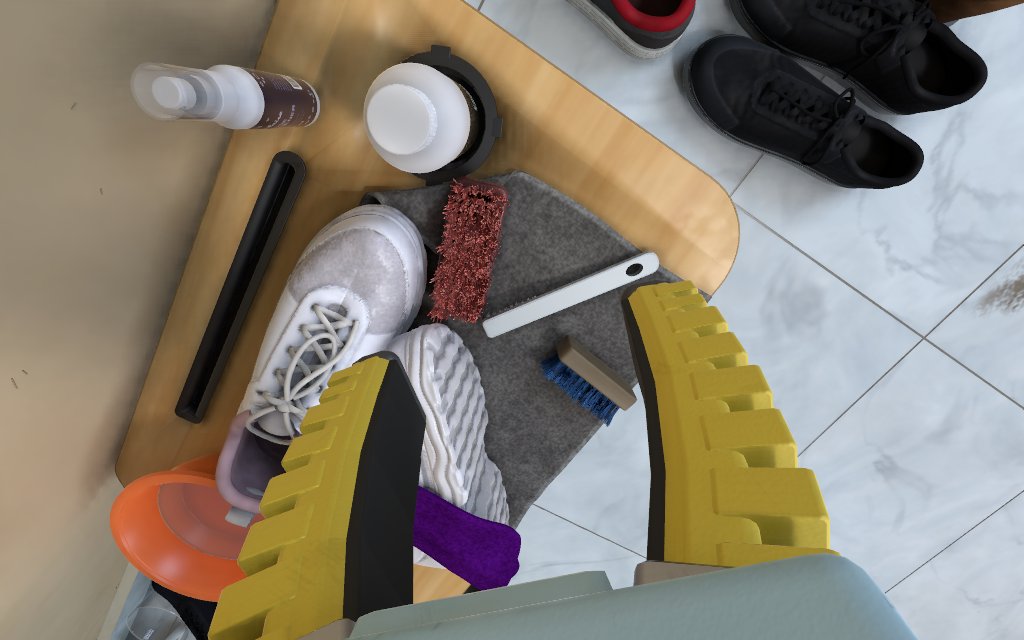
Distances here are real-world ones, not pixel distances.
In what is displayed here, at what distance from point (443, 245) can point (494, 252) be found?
0.142 feet

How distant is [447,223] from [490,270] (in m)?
0.06

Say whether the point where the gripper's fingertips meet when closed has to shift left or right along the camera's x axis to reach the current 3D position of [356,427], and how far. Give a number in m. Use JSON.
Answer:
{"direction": "left", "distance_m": 0.038}

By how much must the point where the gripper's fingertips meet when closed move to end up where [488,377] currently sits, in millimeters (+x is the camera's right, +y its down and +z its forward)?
(-24, 40, 298)

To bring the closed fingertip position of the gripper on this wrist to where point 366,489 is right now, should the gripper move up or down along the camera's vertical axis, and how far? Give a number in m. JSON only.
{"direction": "down", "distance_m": 0.019}

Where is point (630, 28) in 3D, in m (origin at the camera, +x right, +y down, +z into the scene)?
(0.130, -0.319, 0.512)

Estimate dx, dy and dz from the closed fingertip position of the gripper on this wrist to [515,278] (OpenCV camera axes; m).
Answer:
(0.001, -0.049, 0.260)

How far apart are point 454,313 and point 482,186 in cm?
10.3

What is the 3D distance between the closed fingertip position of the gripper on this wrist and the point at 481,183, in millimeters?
243

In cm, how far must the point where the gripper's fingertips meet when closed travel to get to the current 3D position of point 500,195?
23.5

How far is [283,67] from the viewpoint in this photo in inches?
13.36

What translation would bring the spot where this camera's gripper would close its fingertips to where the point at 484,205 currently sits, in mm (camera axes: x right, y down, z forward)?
(-22, -98, 203)

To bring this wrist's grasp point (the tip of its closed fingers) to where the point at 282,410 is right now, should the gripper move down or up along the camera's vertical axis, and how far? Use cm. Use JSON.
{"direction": "down", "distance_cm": 4.7}

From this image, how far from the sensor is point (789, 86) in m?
0.52

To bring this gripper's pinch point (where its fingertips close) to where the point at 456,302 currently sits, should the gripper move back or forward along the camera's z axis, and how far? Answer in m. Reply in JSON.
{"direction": "forward", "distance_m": 0.234}

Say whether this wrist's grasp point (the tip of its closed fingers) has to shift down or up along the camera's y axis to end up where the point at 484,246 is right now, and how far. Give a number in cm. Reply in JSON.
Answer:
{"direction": "up", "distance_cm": 6.9}

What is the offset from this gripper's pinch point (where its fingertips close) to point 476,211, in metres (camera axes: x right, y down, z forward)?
(-0.027, -0.093, 0.200)

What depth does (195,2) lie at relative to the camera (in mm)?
263

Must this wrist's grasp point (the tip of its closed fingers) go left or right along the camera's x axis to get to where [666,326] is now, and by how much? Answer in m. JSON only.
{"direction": "right", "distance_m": 0.034}

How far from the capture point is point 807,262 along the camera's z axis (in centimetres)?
67.4
